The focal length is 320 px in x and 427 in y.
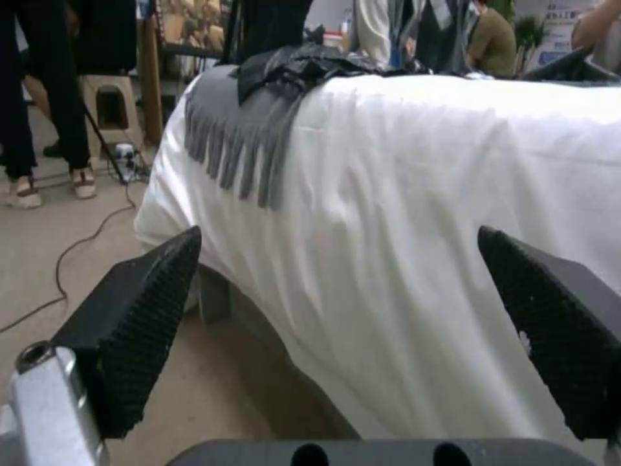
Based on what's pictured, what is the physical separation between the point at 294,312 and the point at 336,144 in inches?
7.54

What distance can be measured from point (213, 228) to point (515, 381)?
584 millimetres

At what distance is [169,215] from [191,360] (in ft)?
0.976

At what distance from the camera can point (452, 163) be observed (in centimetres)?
26.9

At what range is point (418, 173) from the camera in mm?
289

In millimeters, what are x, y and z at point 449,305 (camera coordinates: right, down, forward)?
(112, 44, 256)

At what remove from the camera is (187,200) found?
2.474ft

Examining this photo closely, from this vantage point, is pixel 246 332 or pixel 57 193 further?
pixel 57 193

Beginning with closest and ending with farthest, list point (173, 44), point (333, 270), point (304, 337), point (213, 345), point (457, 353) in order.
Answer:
point (457, 353) → point (333, 270) → point (304, 337) → point (213, 345) → point (173, 44)

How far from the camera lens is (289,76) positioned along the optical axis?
461mm

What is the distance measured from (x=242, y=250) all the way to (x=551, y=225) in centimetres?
46.5

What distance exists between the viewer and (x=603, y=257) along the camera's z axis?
191 mm

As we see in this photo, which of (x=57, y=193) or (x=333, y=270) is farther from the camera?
(x=57, y=193)

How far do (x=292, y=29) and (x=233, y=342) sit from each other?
1067mm

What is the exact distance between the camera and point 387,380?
0.317 metres

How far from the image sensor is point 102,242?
1.352 m

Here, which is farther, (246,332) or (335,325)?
(246,332)

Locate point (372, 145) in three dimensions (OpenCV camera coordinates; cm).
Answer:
(6.3, -6.8, 32.9)

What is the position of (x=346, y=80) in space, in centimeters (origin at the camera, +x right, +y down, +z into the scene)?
(4.3, -14.4, 39.9)

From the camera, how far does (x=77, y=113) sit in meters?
1.660

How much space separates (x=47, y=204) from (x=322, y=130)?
1.867 meters

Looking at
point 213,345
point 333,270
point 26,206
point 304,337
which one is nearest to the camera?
point 333,270

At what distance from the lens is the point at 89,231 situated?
1421 mm
